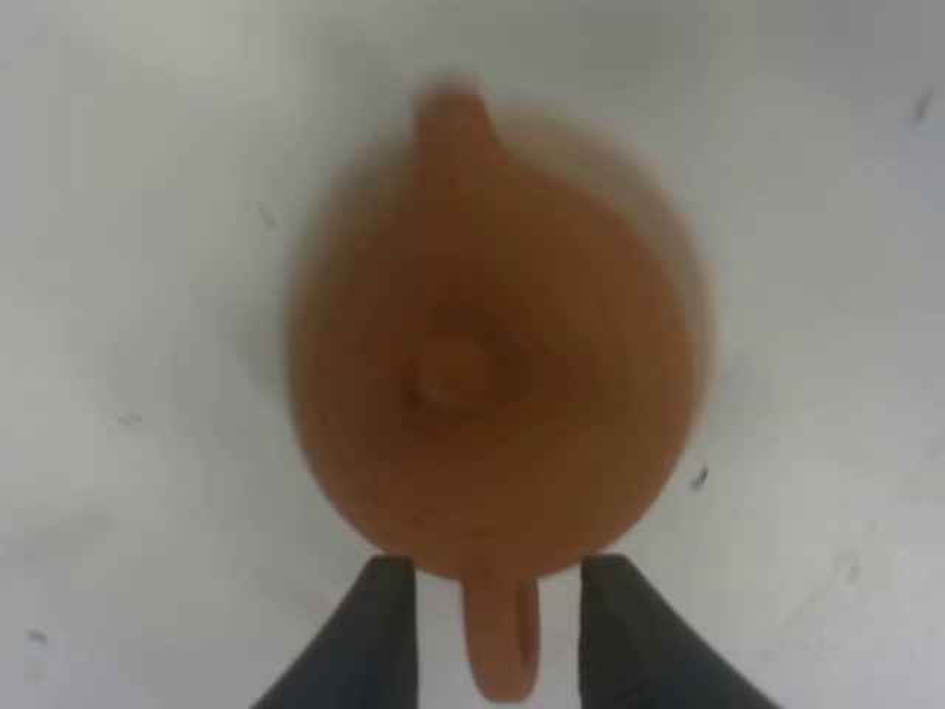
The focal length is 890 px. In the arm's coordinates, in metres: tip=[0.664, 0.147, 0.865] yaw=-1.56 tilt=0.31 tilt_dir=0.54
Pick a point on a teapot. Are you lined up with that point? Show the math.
Teapot: pixel (488, 390)
Going straight down, the gripper lands at: (562, 414)
Error right in the image ≈ -0.020 m
Error up in the image ≈ 0.006 m
Image right, in the arm's axes = (cos(yaw), sin(yaw)) = (cos(-1.56), sin(-1.56)) = (0.011, -1.000)
Image up, in the arm's axes = (-sin(yaw), cos(yaw)) = (1.000, 0.011)
Move = error right × image right + error up × image up = -0.020 × (0.011, -1.000) + 0.006 × (1.000, 0.011) = (0.006, 0.020) m
Goal = tip + move = (0.664, 0.147) + (0.006, 0.020) = (0.670, 0.167) m
Length of the move = √(0.006² + 0.020²) = 0.021 m
Lined up (within 0.02 m)? 0.021 ≥ 0.02, so no
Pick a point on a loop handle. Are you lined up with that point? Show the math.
Loop handle: pixel (499, 656)
Going straight down, the gripper lands at: (562, 414)
Error right in the image ≈ -0.018 m
Error up in the image ≈ -0.075 m
Image right, in the arm's axes = (cos(yaw), sin(yaw)) = (cos(-1.56), sin(-1.56)) = (0.011, -1.000)
Image up, in the arm's axes = (-sin(yaw), cos(yaw)) = (1.000, 0.011)
Move = error right × image right + error up × image up = -0.018 × (0.011, -1.000) + (-0.075) × (1.000, 0.011) = (-0.075, 0.017) m
Goal = tip + move = (0.664, 0.147) + (-0.075, 0.017) = (0.589, 0.164) m
Length of the move = √((-0.075)² + 0.017²) = 0.077 m
Lined up (within 0.02 m)? 0.077 ≥ 0.02, so no
